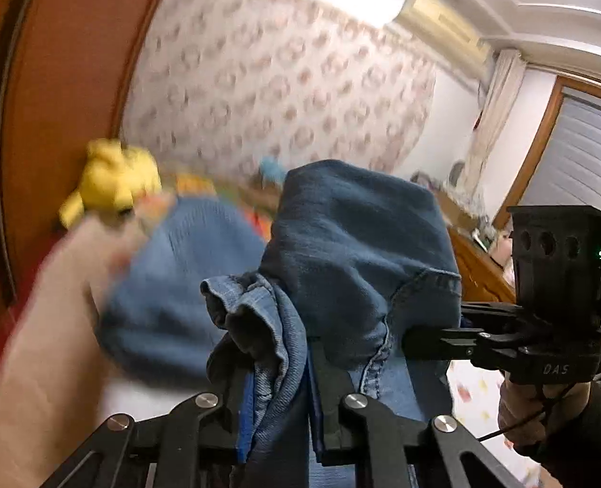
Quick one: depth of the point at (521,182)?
167.2 cm
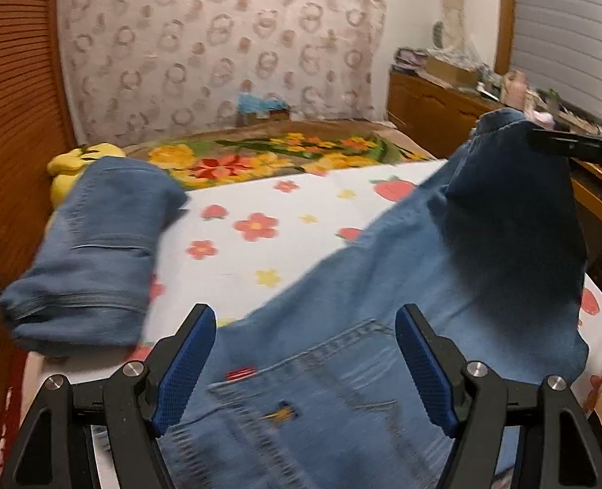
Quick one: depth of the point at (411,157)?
118.5 cm
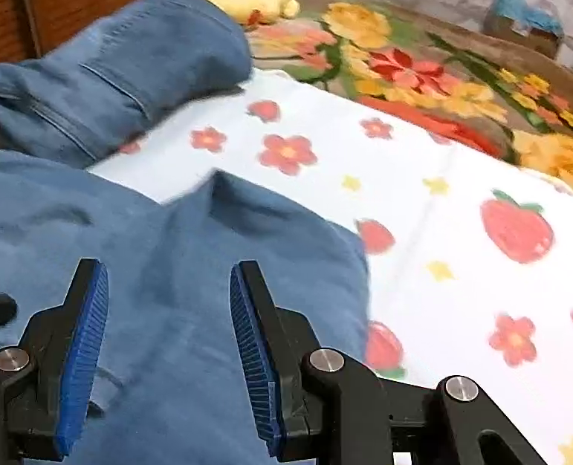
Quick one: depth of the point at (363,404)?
7.8 cm
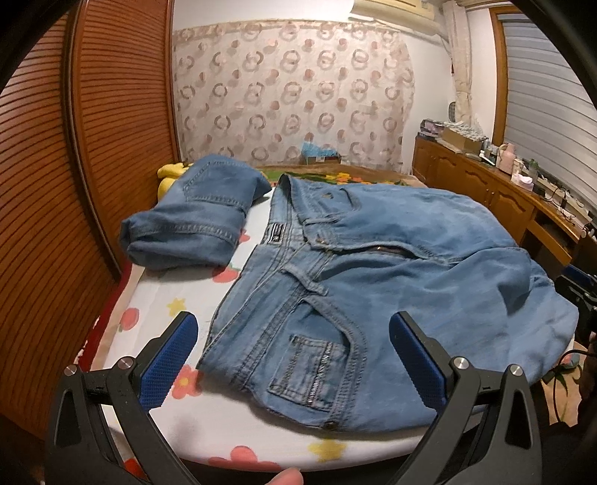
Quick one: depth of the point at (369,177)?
130.8 cm
